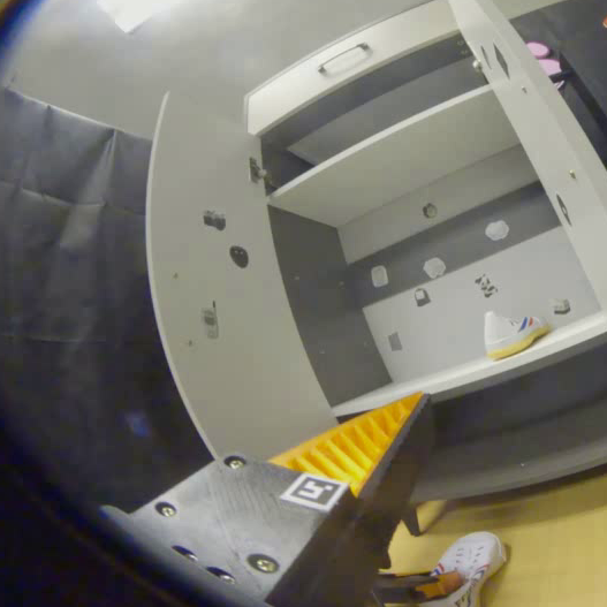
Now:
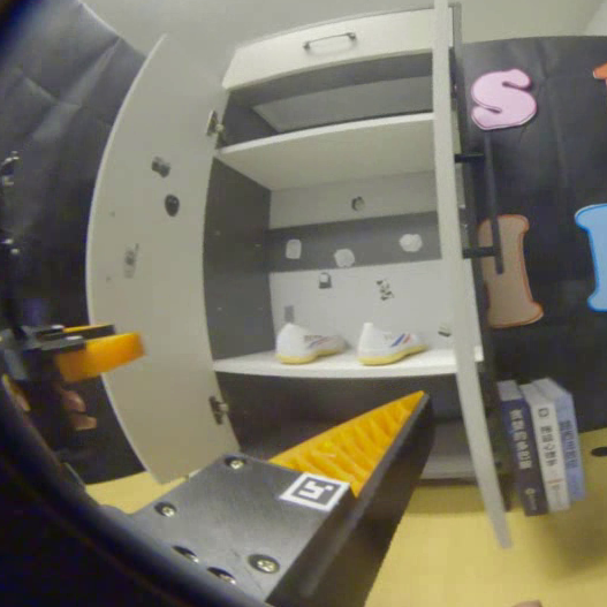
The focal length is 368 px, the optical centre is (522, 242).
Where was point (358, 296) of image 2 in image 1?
[461, 301]
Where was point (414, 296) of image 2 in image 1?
[518, 283]
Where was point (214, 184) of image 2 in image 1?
[277, 230]
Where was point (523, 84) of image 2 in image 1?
[542, 53]
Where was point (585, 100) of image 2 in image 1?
out of view
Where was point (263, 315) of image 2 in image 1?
[368, 350]
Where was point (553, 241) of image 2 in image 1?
out of view
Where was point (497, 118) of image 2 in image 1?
hidden
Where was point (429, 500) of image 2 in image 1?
out of view
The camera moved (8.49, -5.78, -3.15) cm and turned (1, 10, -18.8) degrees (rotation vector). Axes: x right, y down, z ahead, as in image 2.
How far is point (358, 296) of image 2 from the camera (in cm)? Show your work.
In image 1: (461, 301)
Lens distortion: too large to triangulate
Estimated depth ≈ 79.1 cm
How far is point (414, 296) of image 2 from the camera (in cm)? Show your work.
In image 1: (518, 283)
Lens distortion: too large to triangulate
Estimated depth ≈ 81.0 cm
